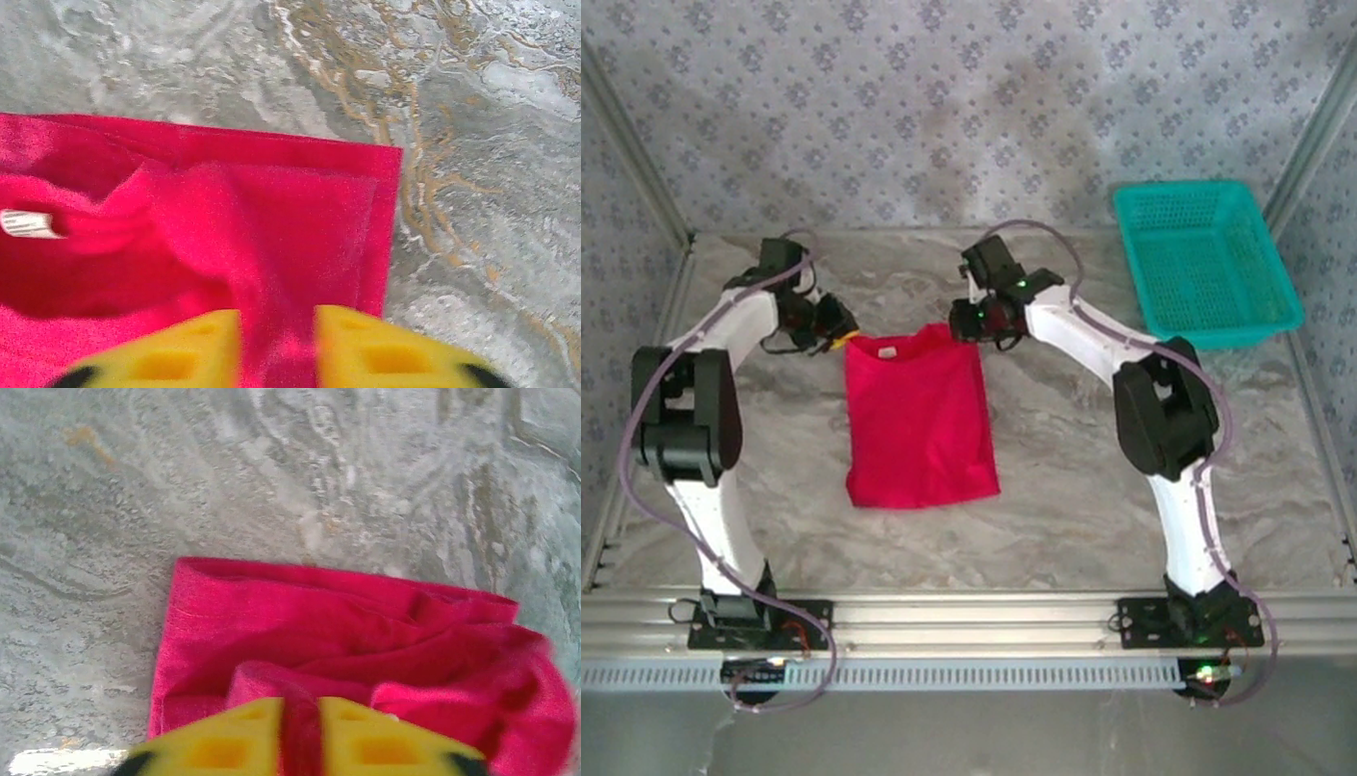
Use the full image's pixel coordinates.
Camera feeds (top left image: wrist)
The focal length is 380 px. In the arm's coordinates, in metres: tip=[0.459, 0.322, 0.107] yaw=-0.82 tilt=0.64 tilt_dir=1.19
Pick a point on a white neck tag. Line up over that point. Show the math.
White neck tag: pixel (29, 223)
Going straight down, the gripper lands at: (321, 290)
Offset right in the image ≈ -0.126 m
Offset up in the image ≈ 0.028 m
Image right, in the arm's axes = (cos(yaw), sin(yaw)) = (cos(-0.82), sin(-0.82)) = (0.682, -0.731)
Image up, in the arm's axes = (-sin(yaw), cos(yaw)) = (0.731, 0.682)
Move = offset right × image right + offset up × image up = -0.126 × (0.682, -0.731) + 0.028 × (0.731, 0.682) = (-0.065, 0.111) m
Target = tip + move = (0.459, 0.322) + (-0.065, 0.111) = (0.394, 0.433) m
Length of the move = √((-0.065)² + 0.111²) = 0.129 m
Lined up to begin with (within 0.02 m)? 0.129 ≥ 0.02, so no
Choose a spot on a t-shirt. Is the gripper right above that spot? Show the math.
T-shirt: pixel (254, 211)
Going straight down, the gripper lands at: (321, 290)
Offset right in the image ≈ -0.026 m
Offset up in the image ≈ 0.031 m
Image right, in the arm's axes = (cos(yaw), sin(yaw)) = (cos(-0.82), sin(-0.82)) = (0.682, -0.731)
Image up, in the arm's axes = (-sin(yaw), cos(yaw)) = (0.731, 0.682)
Move = offset right × image right + offset up × image up = -0.026 × (0.682, -0.731) + 0.031 × (0.731, 0.682) = (0.005, 0.040) m
Target = tip + move = (0.459, 0.322) + (0.005, 0.040) = (0.464, 0.362) m
Length of the move = √(0.005² + 0.040²) = 0.040 m
Lined up (within 0.02 m)? 0.040 ≥ 0.02, so no
